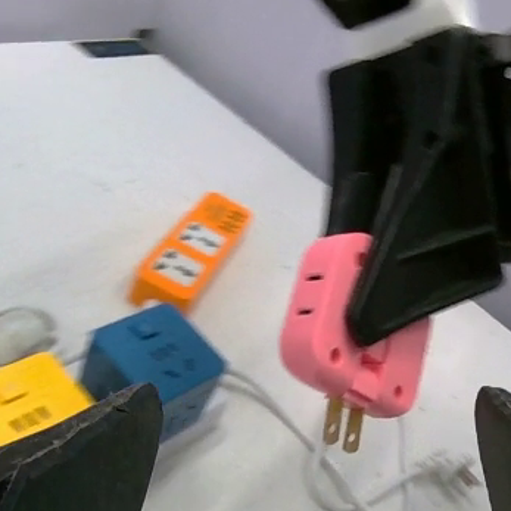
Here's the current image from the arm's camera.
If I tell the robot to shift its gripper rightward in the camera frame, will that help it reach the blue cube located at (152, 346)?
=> no
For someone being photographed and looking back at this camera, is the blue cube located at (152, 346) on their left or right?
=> right
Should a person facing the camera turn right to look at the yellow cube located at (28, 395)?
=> yes
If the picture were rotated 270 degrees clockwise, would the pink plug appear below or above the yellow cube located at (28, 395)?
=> above
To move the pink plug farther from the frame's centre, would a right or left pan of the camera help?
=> left
